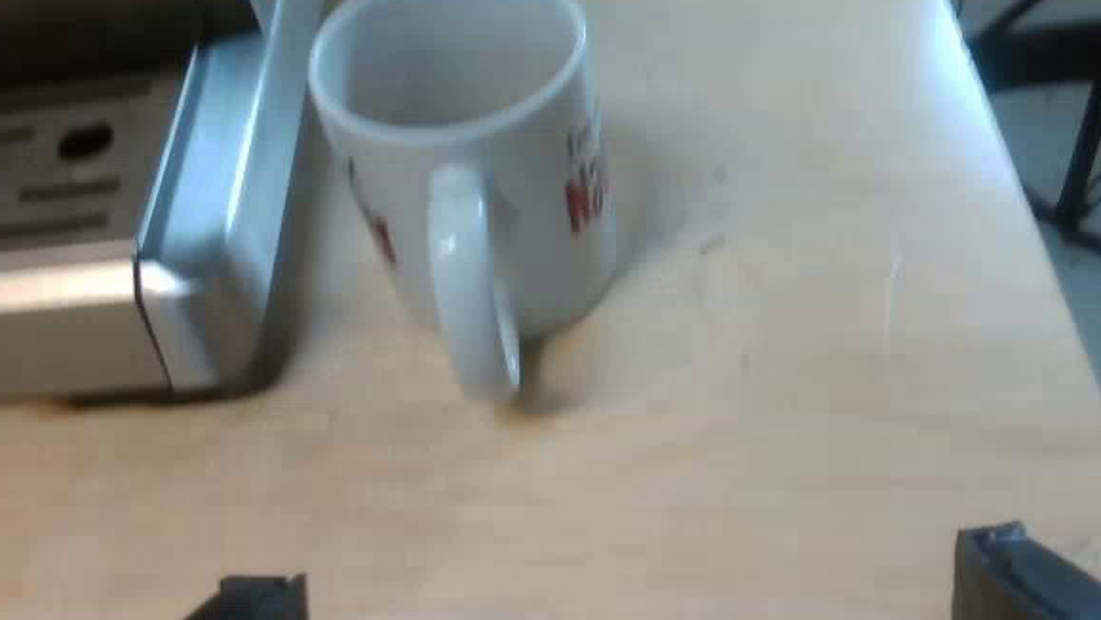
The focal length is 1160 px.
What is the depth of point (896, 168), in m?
0.420
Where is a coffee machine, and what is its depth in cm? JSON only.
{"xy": [92, 185], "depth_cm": 37.2}
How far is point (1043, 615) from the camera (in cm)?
9.2
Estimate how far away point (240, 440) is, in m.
0.374
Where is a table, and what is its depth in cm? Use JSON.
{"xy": [795, 449], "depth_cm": 35.0}
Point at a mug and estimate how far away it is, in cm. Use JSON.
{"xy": [482, 164], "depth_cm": 32.1}
